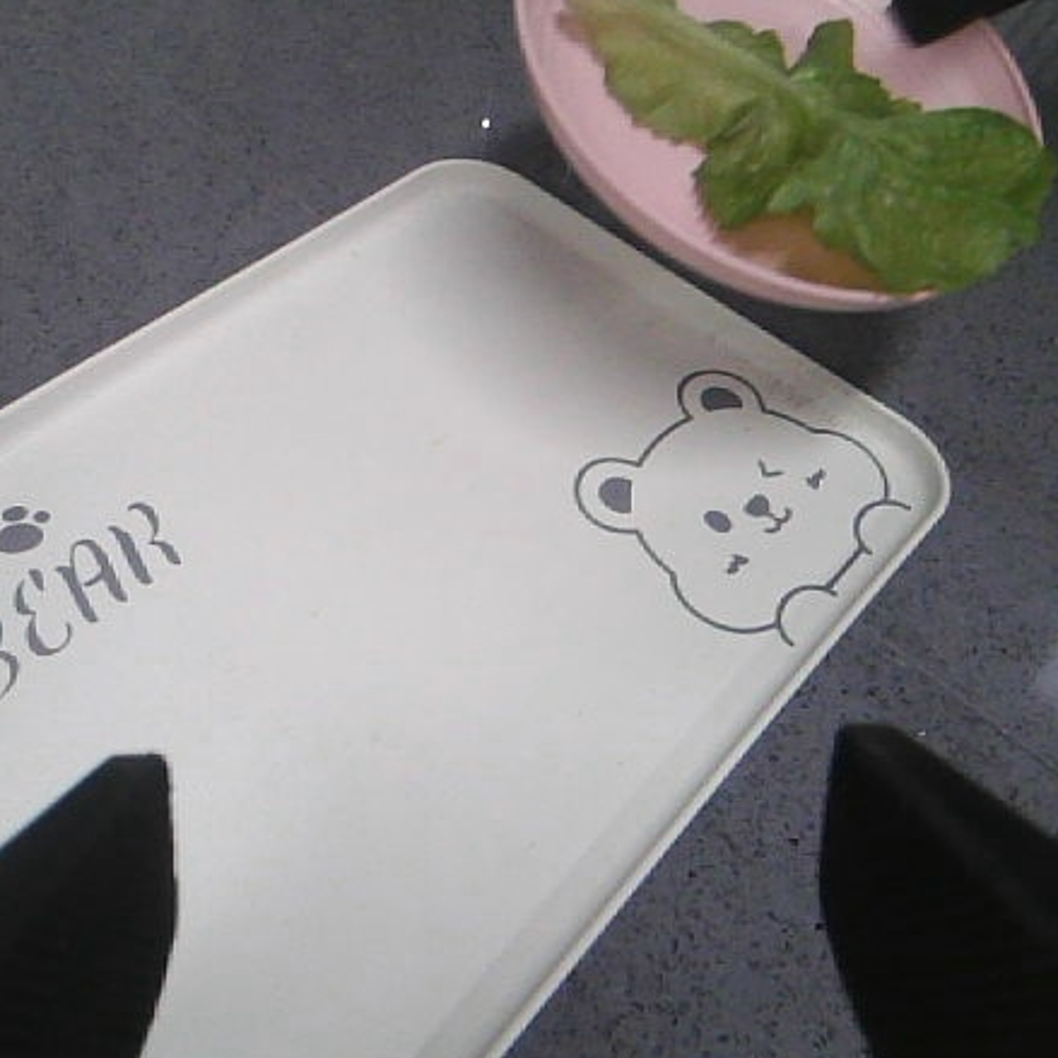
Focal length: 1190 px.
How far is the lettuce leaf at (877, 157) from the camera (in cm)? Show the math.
Real size ≈ 17.4 cm
Endpoints: (598, 54), (1036, 216)
Apparent size = √((1036 − 598)² + (216 − 54)²) = 467 px
Depth = focal length × real size ÷ apparent size = 1190 × 17.4 ÷ 467 = 44.3 cm
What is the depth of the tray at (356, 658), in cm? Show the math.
Real size ≈ 26.4 cm
Endpoints: (32, 395), (633, 883)
Apparent size = √((633 − 32)² + (883 − 395)²) = 774 px
Depth = focal length × real size ÷ apparent size = 1190 × 26.4 ÷ 774 = 40.6 cm
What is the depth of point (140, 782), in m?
0.108
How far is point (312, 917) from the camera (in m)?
0.335
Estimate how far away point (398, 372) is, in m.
0.464
